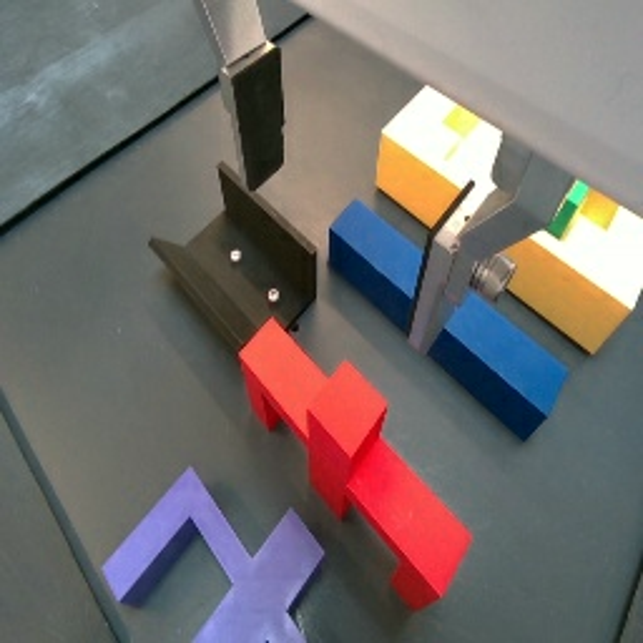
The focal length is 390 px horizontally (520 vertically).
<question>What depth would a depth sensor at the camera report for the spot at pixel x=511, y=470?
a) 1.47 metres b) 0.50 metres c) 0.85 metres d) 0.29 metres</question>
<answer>d</answer>
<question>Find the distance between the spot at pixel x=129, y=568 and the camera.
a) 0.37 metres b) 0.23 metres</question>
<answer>b</answer>
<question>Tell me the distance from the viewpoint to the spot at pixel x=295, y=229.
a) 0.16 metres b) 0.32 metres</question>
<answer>b</answer>
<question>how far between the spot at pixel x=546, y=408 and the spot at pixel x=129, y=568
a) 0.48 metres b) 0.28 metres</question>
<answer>b</answer>
